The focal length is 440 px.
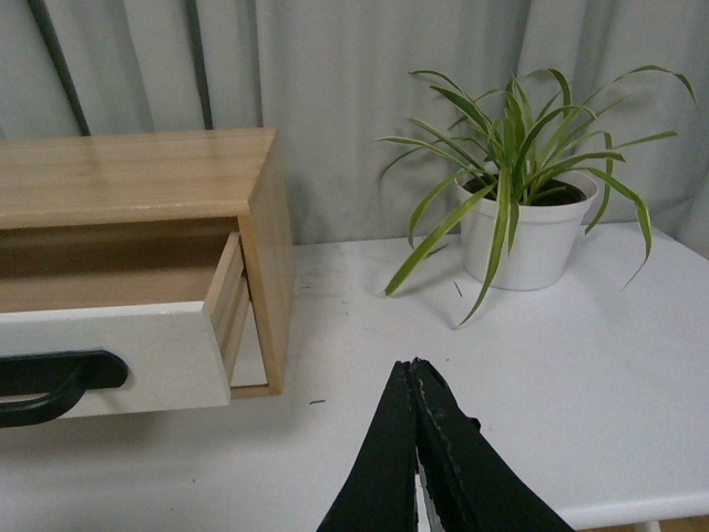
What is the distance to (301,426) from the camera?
414mm

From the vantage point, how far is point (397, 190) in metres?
0.665

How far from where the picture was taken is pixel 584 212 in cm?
54.1

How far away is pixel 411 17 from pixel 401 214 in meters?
0.270

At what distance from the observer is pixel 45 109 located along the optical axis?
55.3 centimetres

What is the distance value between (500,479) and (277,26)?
0.578 m

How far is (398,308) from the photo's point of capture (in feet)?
1.856

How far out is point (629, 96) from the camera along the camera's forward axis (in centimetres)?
60.0

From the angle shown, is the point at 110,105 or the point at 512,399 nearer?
the point at 512,399

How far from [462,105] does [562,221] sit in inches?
7.86

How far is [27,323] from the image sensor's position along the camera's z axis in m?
0.231

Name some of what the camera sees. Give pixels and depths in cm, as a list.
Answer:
- drawer (144, 349): 24.7 cm
- potted plant (522, 212): 51.5 cm

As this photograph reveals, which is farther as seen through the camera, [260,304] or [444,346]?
[444,346]

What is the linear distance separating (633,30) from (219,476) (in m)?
0.694

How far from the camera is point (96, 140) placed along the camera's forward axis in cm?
52.5

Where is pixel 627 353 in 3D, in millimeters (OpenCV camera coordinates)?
(304, 91, 488)

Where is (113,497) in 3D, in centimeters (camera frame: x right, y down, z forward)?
(-19.8, 18.5, 35.7)

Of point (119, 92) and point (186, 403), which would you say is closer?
point (186, 403)
